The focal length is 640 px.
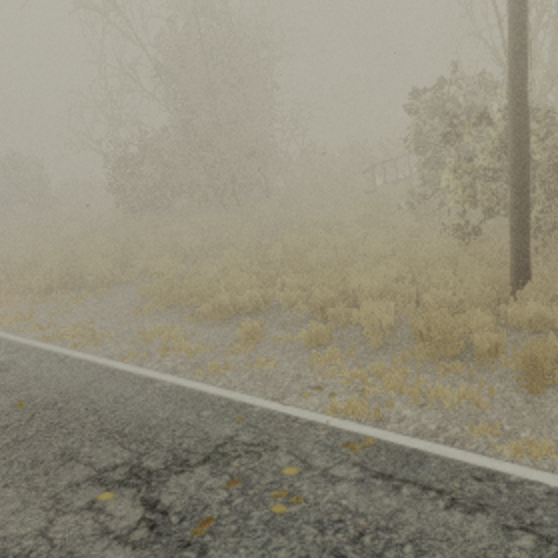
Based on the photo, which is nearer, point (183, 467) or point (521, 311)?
point (183, 467)

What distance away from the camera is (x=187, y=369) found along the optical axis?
9051mm

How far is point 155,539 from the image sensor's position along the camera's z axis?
4819mm

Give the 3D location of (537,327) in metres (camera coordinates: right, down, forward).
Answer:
(3.36, 0.63, 7.90)

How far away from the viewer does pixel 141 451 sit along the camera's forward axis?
6414 mm

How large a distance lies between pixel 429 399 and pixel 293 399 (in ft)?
5.28

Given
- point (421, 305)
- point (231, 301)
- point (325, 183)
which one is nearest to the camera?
point (421, 305)

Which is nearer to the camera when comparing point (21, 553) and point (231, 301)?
point (21, 553)

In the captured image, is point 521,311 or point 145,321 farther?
point 145,321

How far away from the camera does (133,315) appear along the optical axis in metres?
12.6

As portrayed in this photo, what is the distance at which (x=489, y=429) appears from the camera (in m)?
5.71

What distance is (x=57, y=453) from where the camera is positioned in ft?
22.2

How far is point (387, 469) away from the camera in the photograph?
515cm

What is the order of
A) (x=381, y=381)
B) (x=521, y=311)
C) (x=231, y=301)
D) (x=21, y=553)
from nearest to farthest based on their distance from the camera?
(x=21, y=553), (x=381, y=381), (x=521, y=311), (x=231, y=301)

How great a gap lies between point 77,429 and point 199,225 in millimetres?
14152

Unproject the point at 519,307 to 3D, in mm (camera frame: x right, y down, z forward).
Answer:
(3228, 389, 8206)

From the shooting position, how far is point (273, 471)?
5.49m

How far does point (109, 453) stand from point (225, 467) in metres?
1.41

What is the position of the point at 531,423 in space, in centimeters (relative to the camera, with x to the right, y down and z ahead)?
(239, 137, 567)

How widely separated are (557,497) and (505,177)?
8.28 m

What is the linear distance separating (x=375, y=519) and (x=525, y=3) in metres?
7.05
